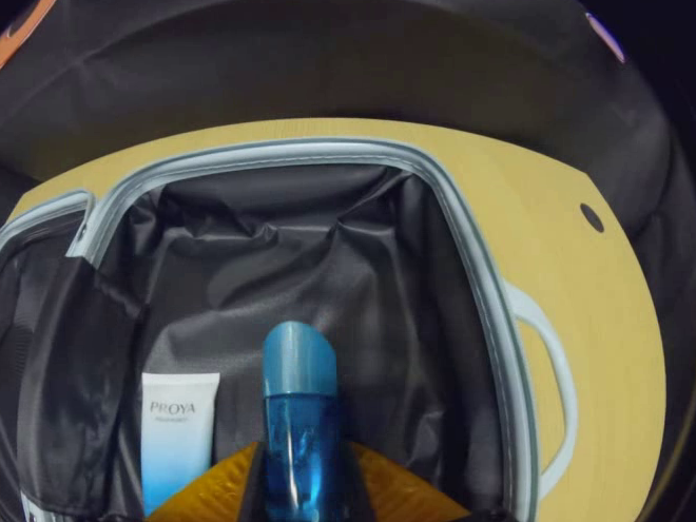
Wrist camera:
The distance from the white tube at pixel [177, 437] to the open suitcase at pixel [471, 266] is 21.0 cm.
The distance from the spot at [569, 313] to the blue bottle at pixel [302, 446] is 27.3 cm.
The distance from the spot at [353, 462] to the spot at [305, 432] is 2.6 cm.
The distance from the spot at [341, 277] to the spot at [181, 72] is 40.5 cm.
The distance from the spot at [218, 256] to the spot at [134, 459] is 18.1 cm.
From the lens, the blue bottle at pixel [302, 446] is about 11.6 cm away.
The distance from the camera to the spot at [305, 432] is 12.1 cm.
